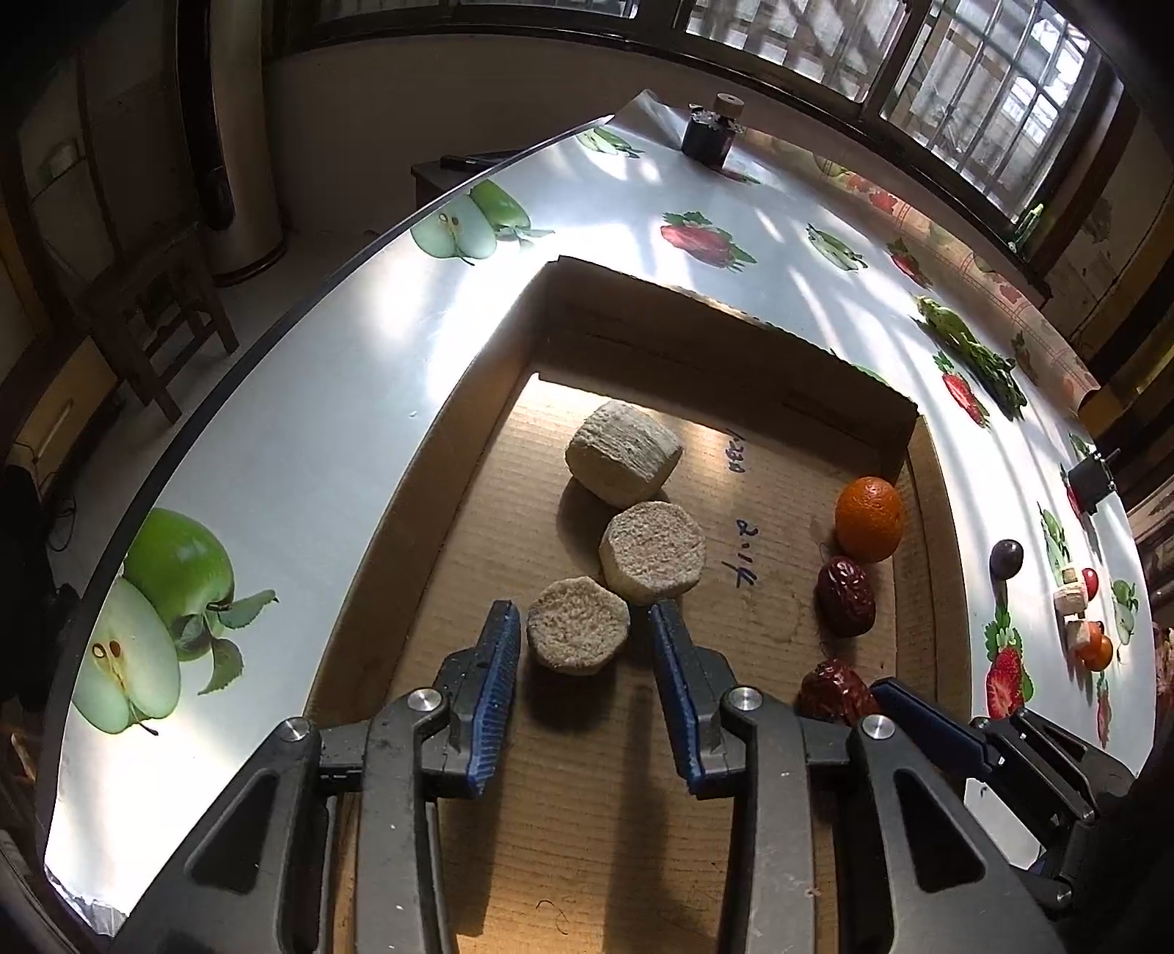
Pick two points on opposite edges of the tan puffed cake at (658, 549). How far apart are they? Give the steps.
True size: about 3.1 cm
Endpoints: (602, 566), (703, 536)
Apparent size = sqrt((703 - 602)^2 + (566 - 536)^2) = 105 px
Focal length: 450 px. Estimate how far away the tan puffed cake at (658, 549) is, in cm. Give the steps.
Distance from the camera = focal length * true size / apparent size = 450 * 3.1 / 105 = 13.3 cm
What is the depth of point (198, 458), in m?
0.114
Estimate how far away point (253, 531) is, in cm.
12.3
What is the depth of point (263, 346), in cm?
14.0
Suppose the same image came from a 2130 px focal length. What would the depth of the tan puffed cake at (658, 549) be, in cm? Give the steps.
Distance from the camera = focal length * true size / apparent size = 2130 * 3.1 / 105 = 62.9 cm
